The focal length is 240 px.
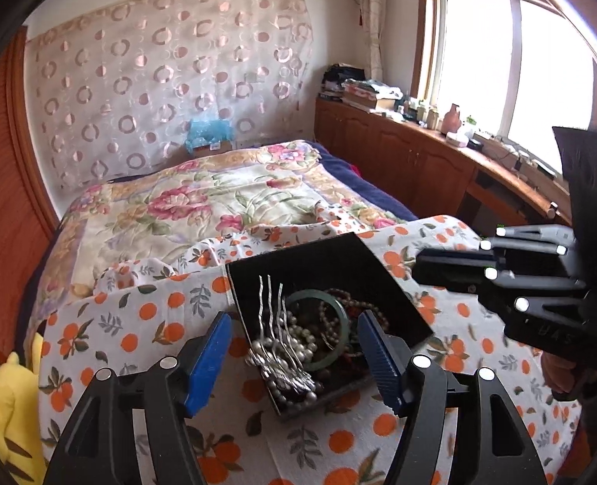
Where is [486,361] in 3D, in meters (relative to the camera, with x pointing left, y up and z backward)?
(-0.211, -0.129, -0.180)

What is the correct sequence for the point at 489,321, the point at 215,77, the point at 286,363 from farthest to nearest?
the point at 215,77 > the point at 489,321 > the point at 286,363

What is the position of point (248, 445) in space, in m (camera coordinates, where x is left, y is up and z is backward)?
(0.037, -0.152, -0.130)

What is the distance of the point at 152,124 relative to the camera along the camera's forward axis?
139.8 centimetres

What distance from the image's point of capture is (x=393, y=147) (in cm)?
138.8

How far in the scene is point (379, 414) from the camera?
152mm

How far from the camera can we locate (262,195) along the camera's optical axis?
3.054 ft

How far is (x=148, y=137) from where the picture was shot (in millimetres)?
1434

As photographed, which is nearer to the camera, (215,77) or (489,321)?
(489,321)

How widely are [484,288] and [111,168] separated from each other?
2.117 metres

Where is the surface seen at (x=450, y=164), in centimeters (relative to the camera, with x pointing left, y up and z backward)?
(-83.0, 44.0, -107.3)

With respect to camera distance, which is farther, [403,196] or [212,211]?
[403,196]

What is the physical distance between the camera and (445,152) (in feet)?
3.531

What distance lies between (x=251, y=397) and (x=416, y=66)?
6.894ft

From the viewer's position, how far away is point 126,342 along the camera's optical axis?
177 mm

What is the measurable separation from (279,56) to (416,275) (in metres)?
2.045

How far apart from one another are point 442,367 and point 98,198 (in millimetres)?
1335

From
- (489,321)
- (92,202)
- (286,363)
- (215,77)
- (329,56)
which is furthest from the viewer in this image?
(329,56)

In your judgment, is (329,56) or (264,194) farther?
(329,56)

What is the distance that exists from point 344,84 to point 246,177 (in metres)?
1.199

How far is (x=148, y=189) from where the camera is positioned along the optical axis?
0.957 meters

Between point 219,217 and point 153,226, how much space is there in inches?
10.08

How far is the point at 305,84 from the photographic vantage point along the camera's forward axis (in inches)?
68.94
